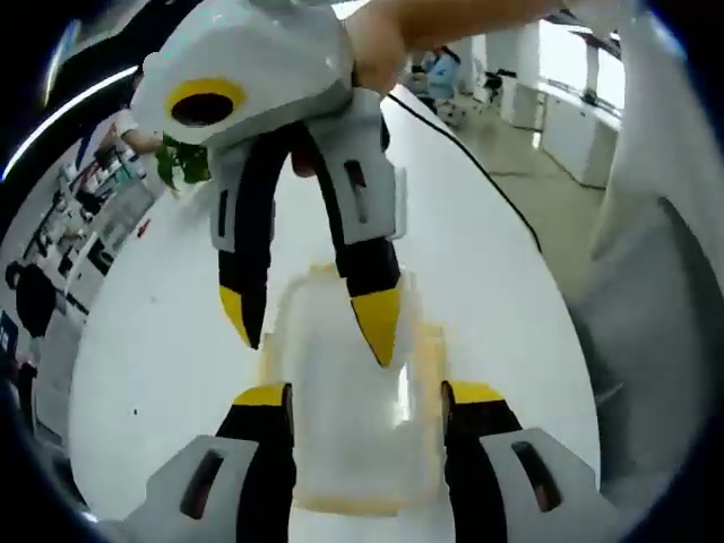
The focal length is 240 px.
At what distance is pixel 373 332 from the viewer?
11.0 centimetres

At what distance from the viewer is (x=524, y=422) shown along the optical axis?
0.145m

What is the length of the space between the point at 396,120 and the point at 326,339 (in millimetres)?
682

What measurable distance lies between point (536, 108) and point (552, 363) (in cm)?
376.2

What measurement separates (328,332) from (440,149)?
44.1 cm

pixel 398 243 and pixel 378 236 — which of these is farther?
pixel 398 243

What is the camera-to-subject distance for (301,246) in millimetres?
327

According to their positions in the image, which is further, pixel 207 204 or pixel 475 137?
pixel 475 137

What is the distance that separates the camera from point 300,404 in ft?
0.638

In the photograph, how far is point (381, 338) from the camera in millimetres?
111

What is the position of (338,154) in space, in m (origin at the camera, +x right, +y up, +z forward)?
(-0.012, 0.048, 0.089)

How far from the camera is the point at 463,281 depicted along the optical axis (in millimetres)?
248

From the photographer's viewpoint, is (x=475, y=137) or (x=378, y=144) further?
(x=475, y=137)

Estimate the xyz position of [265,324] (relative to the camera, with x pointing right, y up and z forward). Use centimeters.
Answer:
(-11.9, -5.9, 25.7)

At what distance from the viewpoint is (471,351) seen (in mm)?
199

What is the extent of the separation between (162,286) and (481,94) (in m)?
4.798

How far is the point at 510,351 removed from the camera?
0.190 m

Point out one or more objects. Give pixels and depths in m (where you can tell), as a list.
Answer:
- white table (158, 329)
- container (351, 441): 0.167 m
